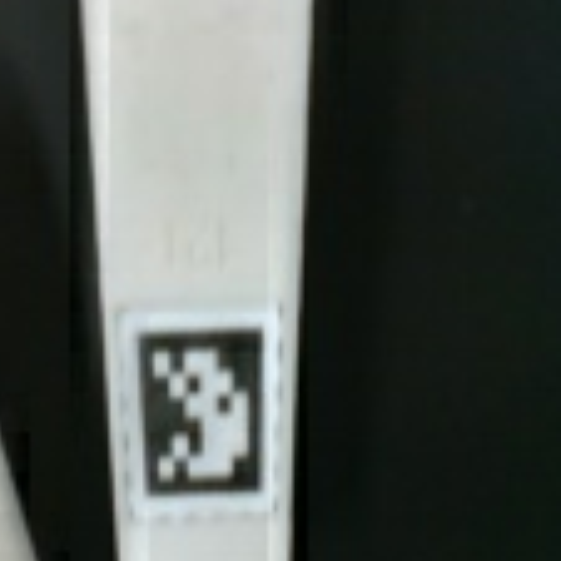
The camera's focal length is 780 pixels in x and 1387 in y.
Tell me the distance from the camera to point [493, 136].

It's 0.151m away.

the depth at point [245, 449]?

Around 0.130m.

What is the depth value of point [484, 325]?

0.165m, roughly.

